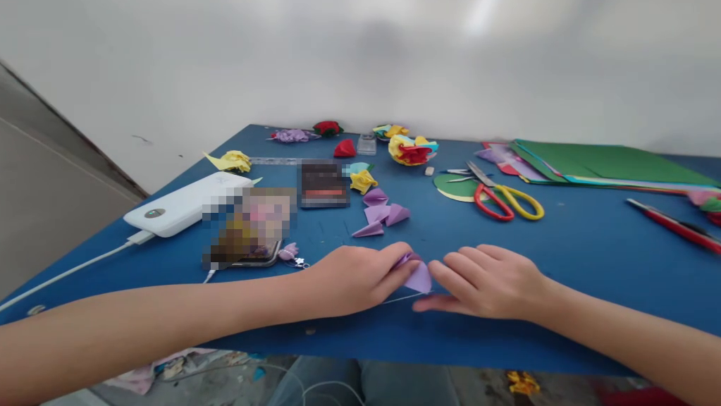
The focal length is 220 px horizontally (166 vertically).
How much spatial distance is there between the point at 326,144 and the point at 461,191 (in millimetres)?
354

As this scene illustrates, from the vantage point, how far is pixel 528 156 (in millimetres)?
540

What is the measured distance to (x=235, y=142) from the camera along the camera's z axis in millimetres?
523

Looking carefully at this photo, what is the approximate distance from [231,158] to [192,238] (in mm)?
200

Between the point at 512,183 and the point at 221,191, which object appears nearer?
the point at 221,191

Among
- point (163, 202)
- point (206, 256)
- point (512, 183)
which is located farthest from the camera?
point (512, 183)

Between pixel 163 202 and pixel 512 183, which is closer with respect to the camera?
pixel 163 202

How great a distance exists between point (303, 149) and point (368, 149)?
153mm

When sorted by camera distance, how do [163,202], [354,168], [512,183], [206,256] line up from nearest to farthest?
[206,256]
[163,202]
[354,168]
[512,183]

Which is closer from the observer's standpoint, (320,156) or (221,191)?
(221,191)

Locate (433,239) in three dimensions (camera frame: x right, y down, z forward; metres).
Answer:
(0.101, 0.065, 0.308)

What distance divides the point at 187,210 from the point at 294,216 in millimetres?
134

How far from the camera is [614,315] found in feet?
0.61

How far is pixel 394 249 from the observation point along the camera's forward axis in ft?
0.67

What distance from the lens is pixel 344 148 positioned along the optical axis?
467 millimetres

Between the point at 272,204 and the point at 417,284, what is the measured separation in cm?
23.7

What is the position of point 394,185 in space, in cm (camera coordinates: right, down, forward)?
(6.5, -4.4, 41.3)

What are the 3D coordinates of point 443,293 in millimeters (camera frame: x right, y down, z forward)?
(75, 107, 201)

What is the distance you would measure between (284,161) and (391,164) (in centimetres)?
22.4

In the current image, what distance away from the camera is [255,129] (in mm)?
585

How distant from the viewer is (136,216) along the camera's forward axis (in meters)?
0.27

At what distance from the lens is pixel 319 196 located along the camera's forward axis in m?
0.36

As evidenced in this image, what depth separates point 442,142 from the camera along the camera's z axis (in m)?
0.61
